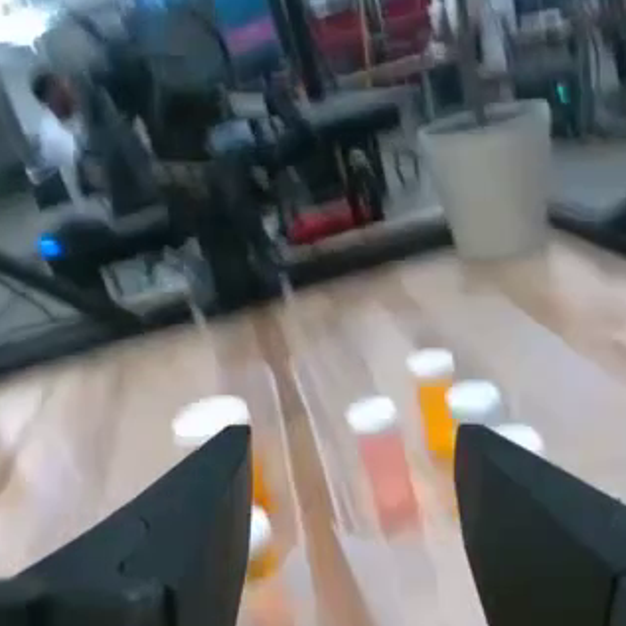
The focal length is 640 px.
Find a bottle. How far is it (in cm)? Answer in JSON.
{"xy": [429, 362], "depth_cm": 39.0}
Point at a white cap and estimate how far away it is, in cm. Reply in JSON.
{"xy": [196, 419], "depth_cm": 39.3}
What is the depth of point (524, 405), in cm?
44.0
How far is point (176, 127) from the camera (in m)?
0.575
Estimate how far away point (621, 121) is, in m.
3.712
